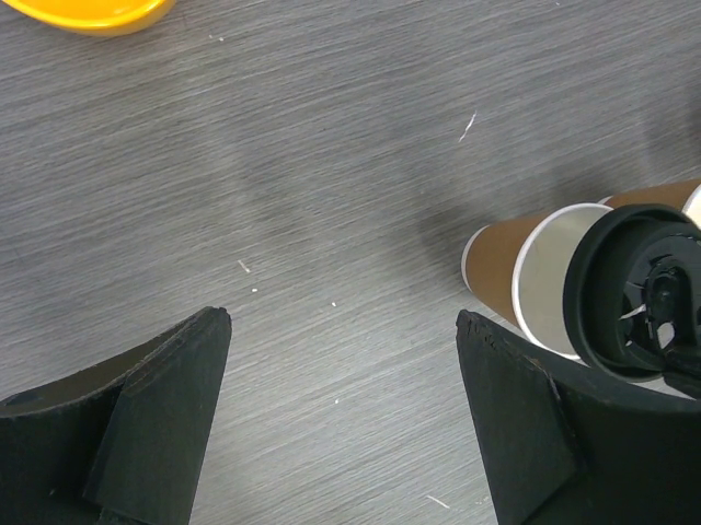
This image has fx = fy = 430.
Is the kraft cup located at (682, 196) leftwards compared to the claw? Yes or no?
no
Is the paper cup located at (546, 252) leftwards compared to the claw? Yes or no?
no
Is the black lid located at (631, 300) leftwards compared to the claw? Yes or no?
no
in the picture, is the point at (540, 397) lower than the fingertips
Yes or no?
yes
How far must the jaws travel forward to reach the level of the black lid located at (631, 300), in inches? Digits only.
1.1
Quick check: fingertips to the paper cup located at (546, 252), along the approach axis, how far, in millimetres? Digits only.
66
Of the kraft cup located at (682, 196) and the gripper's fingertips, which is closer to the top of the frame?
the kraft cup located at (682, 196)
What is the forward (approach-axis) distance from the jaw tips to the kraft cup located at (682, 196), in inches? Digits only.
4.3
